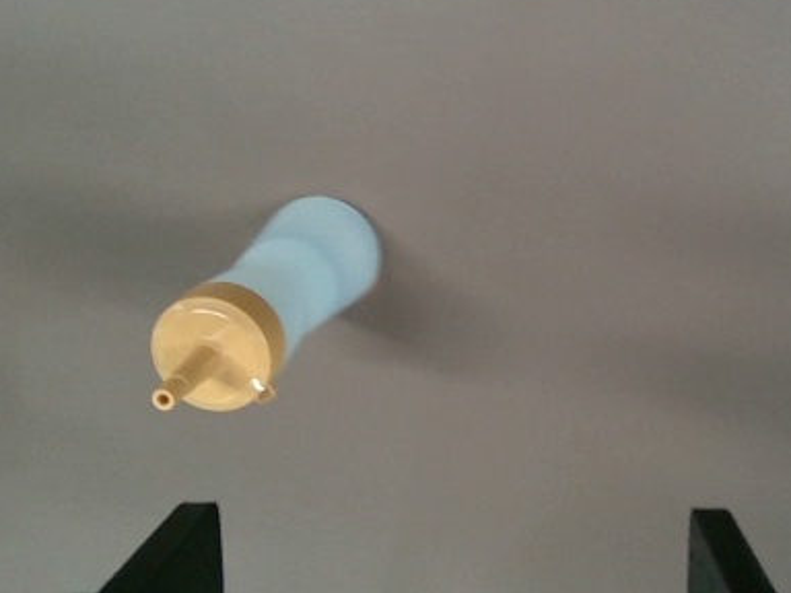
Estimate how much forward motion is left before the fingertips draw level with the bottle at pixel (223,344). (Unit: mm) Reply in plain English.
Moving straight along its axis, the tool tip reaches the level of the bottle at pixel (223,344) after 172 mm.
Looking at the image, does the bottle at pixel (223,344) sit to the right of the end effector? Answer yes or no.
no
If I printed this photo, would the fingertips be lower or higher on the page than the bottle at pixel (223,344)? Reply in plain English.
In the photo, the fingertips appear lower than the bottle at pixel (223,344).
